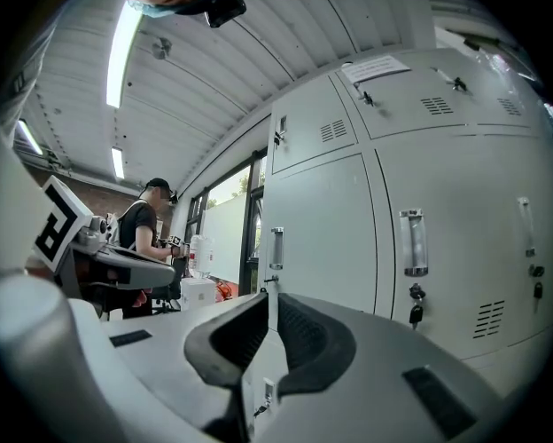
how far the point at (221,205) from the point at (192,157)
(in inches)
47.5in.
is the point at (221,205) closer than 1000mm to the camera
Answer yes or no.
No.
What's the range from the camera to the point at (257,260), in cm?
131.0cm.
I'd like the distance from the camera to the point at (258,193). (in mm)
1514mm.
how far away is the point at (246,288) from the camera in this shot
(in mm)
1352mm.
